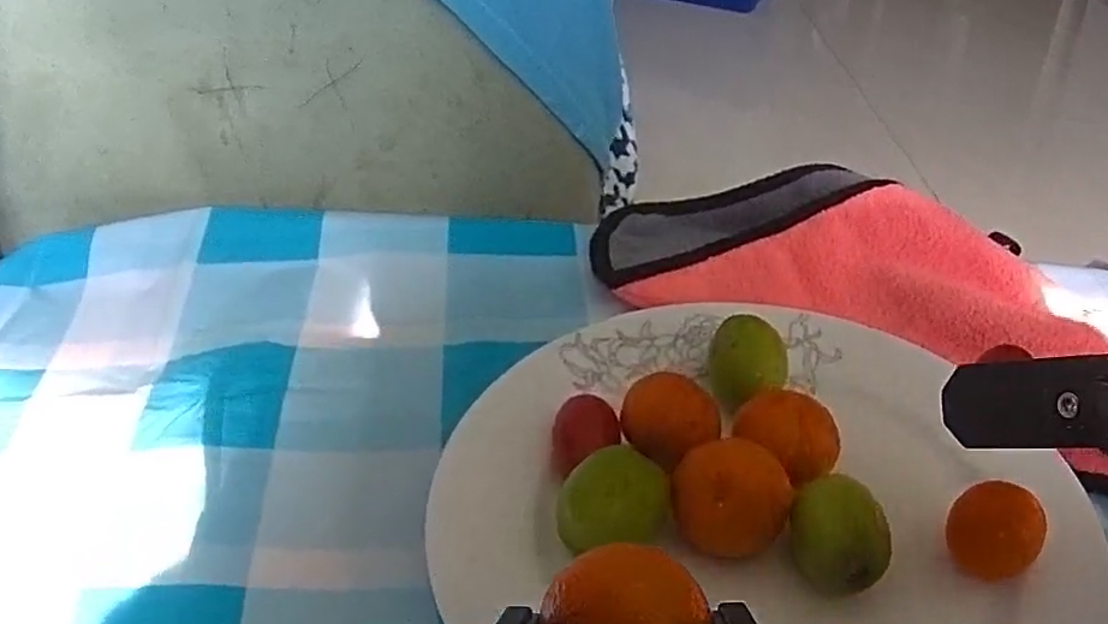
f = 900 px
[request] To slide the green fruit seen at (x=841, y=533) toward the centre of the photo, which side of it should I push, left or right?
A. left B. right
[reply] B
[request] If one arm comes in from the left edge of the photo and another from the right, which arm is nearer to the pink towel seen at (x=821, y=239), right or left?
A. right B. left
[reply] A
